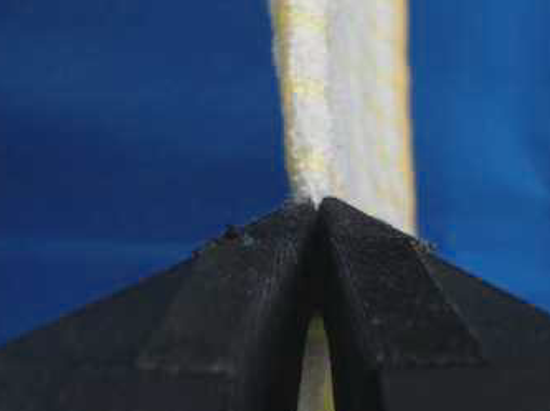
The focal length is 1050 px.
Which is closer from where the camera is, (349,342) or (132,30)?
(349,342)

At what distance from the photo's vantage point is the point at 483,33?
0.324 meters

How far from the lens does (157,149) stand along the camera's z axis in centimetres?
31.5

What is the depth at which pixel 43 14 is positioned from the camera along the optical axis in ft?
1.078

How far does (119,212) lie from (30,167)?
0.031 metres

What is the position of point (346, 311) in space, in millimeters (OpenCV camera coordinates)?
(8, 12, 123)

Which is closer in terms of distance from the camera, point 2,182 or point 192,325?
point 192,325

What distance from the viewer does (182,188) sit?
0.312 metres

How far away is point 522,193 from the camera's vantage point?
310 millimetres

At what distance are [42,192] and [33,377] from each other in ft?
0.747

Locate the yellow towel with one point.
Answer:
[332,2]

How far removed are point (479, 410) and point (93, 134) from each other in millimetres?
243

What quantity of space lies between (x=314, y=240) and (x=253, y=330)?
46 mm

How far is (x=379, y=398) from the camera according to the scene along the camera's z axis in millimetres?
95

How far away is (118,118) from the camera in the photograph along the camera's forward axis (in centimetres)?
31.8

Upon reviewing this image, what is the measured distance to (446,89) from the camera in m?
0.319

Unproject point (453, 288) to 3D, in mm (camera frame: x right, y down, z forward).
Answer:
(20, 9, 116)

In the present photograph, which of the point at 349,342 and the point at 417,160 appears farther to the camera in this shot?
the point at 417,160
